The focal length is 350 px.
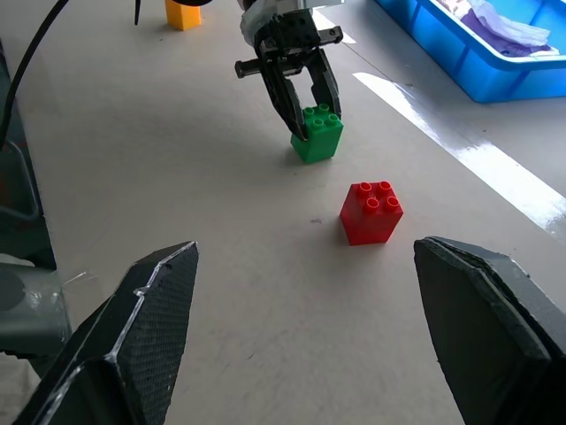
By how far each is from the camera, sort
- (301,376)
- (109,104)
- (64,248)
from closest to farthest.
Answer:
(301,376) < (64,248) < (109,104)

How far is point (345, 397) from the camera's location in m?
0.192

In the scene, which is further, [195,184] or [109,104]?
[109,104]

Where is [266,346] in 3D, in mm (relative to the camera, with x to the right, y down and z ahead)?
(-8, 79, 207)

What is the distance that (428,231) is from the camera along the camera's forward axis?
27.2 centimetres

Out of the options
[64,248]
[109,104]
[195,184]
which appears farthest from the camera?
[109,104]

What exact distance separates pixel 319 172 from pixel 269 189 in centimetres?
5.0

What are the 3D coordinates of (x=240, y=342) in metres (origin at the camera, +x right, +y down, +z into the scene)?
(-0.023, 0.077, 0.207)

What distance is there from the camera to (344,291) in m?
0.234

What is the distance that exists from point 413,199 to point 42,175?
304 mm

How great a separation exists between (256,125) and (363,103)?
129 mm

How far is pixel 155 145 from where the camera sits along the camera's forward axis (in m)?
0.310

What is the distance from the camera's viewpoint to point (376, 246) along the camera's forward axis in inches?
10.22

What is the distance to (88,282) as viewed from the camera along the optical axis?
223mm

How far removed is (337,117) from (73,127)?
0.239m

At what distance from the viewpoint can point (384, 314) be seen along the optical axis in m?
0.224

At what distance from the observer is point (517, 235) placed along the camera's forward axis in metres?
0.278

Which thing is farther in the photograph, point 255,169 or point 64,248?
point 255,169

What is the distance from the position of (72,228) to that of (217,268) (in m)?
0.109

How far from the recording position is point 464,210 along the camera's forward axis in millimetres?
289

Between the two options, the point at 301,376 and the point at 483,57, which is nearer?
the point at 301,376

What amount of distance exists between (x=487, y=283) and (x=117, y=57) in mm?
437

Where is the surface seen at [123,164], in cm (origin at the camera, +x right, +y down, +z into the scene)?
(-13.2, -4.1, 29.2)
